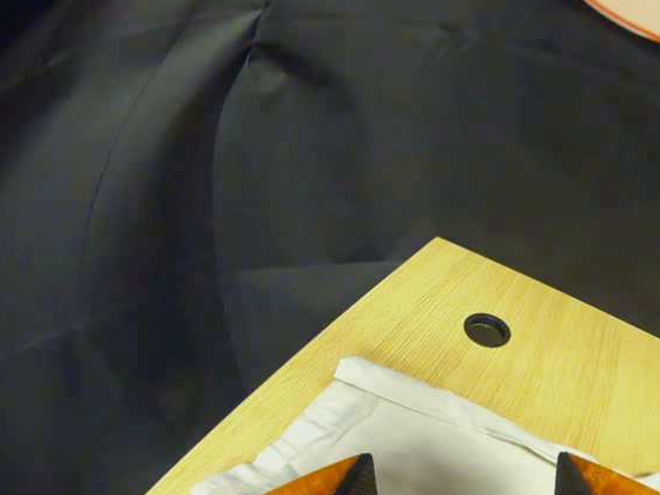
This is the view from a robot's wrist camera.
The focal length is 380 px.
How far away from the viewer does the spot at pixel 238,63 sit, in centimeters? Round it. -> 53 cm
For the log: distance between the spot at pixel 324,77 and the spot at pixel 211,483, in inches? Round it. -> 24 in
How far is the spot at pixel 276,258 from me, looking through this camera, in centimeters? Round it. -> 69 cm
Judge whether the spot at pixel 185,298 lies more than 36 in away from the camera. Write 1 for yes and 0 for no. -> 0
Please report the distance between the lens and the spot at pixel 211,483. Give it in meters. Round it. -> 0.23 m
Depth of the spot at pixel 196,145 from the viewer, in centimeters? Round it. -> 55 cm
